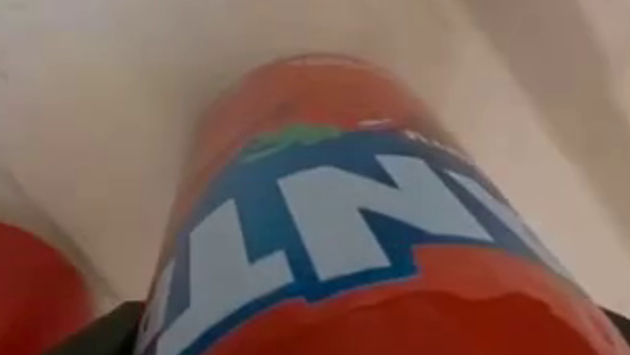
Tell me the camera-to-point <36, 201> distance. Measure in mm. 168 millimetres or so.
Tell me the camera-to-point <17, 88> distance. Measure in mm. 157 millimetres or so.
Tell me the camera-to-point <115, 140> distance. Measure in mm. 164 millimetres or so.
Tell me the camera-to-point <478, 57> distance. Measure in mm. 165 millimetres or so.
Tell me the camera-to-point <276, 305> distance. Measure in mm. 66 millimetres or so.
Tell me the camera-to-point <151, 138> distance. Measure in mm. 165 millimetres or so.
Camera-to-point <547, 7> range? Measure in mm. 162 millimetres, roughly.
